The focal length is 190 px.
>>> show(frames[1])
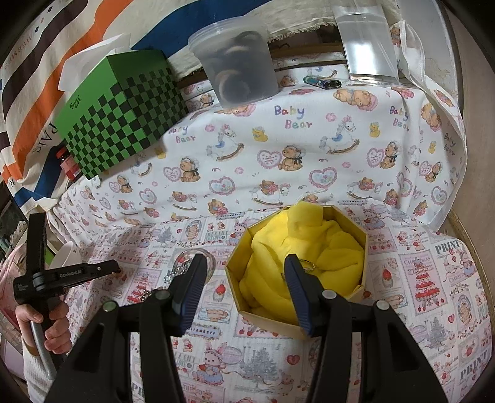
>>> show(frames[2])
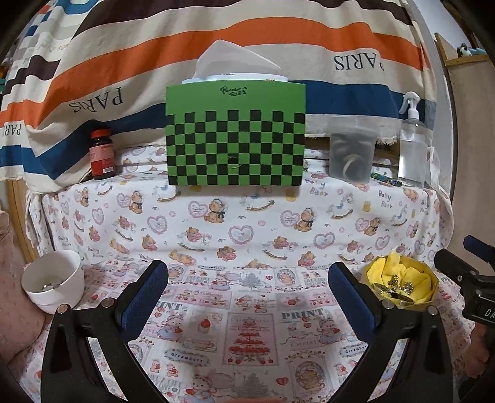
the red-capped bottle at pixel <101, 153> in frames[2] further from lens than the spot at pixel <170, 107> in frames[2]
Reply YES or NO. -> YES
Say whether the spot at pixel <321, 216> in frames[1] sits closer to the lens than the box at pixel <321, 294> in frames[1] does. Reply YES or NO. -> NO
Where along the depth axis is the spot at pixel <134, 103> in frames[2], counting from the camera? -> 27.1 centimetres
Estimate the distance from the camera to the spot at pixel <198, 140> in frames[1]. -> 20.9 centimetres
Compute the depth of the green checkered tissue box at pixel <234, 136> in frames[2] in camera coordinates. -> 21.3 centimetres
